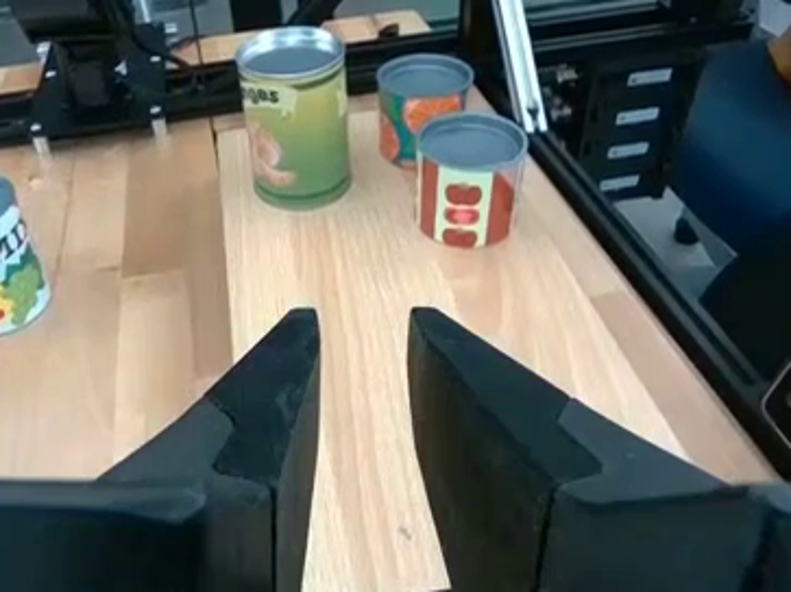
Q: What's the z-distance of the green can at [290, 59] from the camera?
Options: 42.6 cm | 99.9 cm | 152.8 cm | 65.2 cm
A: 42.6 cm
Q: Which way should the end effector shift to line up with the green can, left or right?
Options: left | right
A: left
